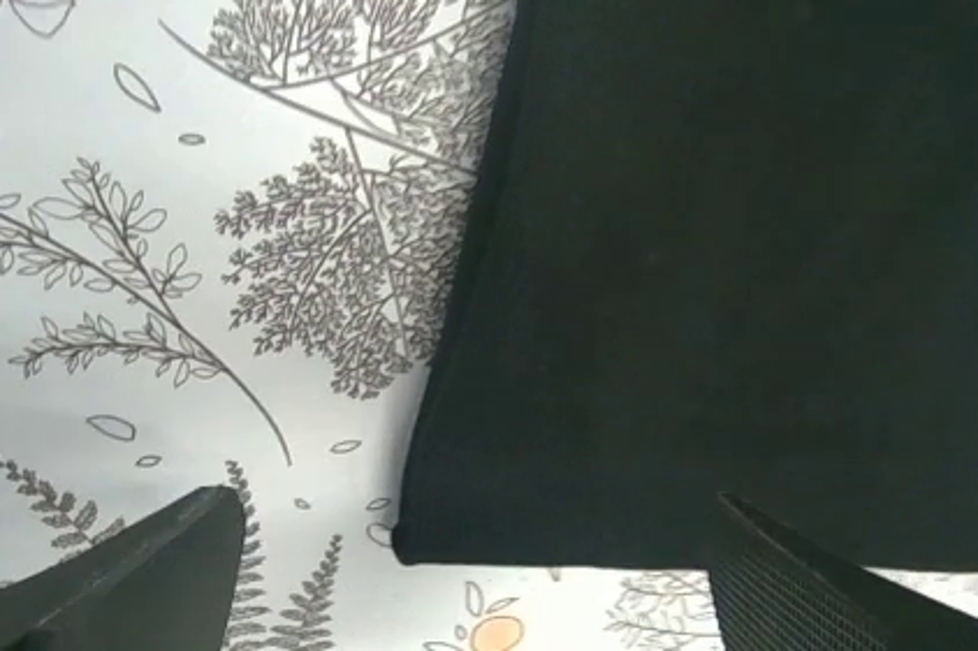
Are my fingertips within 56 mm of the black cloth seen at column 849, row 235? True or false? false
